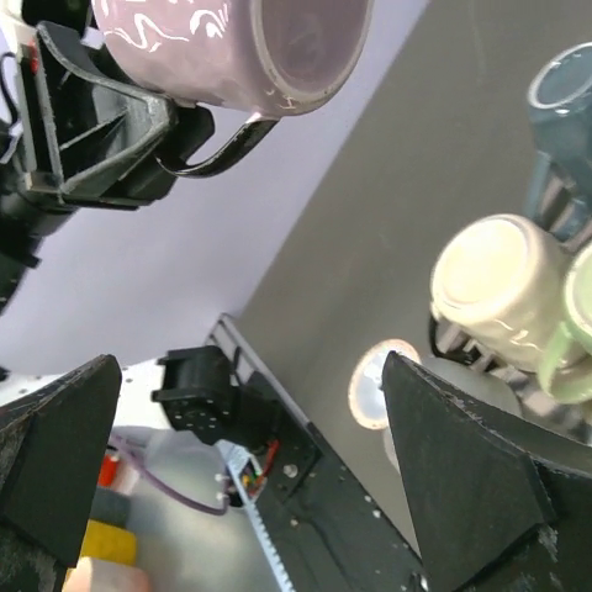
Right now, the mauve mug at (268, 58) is 10cm from the gripper tips.
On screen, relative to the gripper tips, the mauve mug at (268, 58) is higher.
